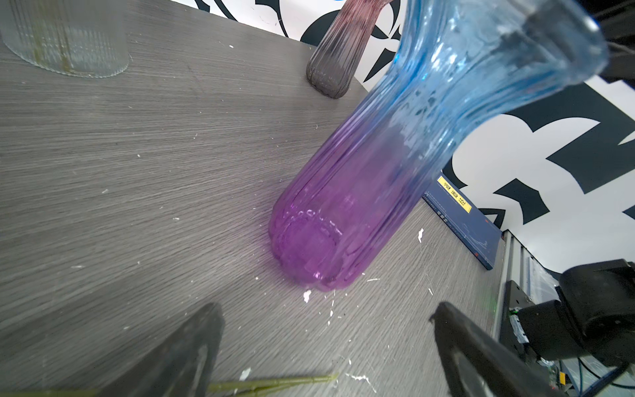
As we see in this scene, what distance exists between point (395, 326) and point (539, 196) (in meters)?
0.532

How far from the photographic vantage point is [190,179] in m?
0.217

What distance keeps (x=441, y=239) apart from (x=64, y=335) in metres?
0.440

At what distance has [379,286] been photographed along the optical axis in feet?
0.854

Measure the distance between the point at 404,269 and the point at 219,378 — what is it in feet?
0.767

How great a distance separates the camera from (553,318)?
0.295 meters

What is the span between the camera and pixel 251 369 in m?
0.158

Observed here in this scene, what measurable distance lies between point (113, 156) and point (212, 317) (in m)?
0.189

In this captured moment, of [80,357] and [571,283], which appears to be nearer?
[80,357]

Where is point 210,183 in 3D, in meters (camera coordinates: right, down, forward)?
(-0.117, -0.006, 0.226)

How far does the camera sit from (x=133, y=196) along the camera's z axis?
18.3 centimetres

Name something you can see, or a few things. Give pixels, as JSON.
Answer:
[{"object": "blue-to-purple glass vase", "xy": [378, 172]}]

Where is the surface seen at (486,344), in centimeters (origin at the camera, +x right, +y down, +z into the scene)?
(5.0, 4.5, 6.9)

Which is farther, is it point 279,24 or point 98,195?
point 279,24

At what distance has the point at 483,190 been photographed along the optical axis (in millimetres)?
595

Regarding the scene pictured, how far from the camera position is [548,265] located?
546 millimetres

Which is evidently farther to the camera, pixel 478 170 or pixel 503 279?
pixel 478 170

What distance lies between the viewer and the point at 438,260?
0.350m
